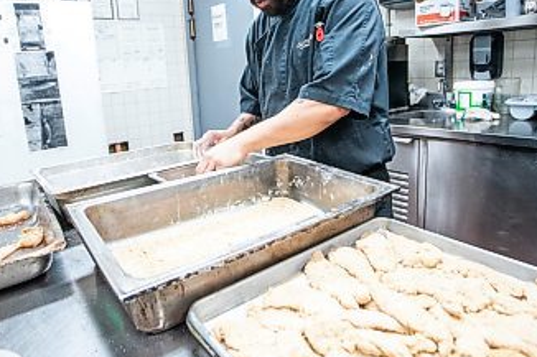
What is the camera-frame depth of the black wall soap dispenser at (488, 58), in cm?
251.0
